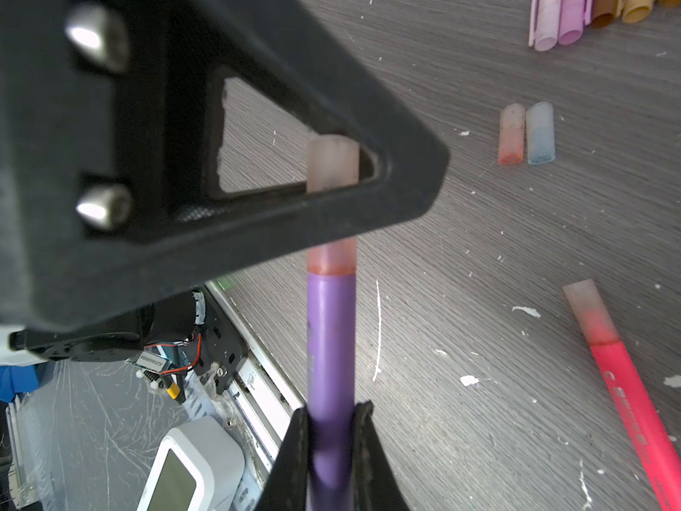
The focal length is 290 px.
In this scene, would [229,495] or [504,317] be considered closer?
[504,317]

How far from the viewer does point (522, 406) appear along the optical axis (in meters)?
0.19

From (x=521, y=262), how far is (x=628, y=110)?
0.360 ft

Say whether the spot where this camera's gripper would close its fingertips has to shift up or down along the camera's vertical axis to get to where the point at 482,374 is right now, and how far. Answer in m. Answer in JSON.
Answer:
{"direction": "down", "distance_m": 0.028}

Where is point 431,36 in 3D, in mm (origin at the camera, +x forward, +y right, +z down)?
(261, 81, -184)

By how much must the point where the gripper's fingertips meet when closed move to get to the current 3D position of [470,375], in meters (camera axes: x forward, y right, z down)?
(0.116, 0.098, 0.030)

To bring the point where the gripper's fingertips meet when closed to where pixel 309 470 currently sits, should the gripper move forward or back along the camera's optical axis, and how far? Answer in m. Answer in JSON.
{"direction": "back", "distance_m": 0.023}

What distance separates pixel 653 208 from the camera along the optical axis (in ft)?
0.59

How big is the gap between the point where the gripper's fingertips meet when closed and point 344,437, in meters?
0.02

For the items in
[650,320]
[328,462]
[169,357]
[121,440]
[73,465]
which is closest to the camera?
[328,462]

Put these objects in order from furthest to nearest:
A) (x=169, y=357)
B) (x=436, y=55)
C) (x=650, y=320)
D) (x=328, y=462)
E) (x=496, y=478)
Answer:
(x=169, y=357), (x=436, y=55), (x=496, y=478), (x=650, y=320), (x=328, y=462)

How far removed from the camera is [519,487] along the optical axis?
0.618ft

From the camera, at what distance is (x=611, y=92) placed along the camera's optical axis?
196 mm

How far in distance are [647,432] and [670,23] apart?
229 millimetres

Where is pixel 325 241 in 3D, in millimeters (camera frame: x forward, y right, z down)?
(62, -3, -3)

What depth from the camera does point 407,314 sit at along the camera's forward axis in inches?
9.32

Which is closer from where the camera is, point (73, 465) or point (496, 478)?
point (496, 478)

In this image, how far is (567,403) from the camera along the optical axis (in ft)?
0.60

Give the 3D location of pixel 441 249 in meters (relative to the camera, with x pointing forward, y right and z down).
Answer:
(0.231, 0.080, -0.004)

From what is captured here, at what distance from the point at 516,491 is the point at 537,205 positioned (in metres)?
0.18

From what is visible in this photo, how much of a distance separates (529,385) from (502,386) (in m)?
0.02

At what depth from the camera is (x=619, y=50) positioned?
19.7cm

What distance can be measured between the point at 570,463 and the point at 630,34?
25.9cm

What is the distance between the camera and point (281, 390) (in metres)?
0.28

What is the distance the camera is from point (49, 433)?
0.48 meters

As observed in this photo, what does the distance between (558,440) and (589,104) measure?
207 mm

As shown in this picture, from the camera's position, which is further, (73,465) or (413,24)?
(73,465)
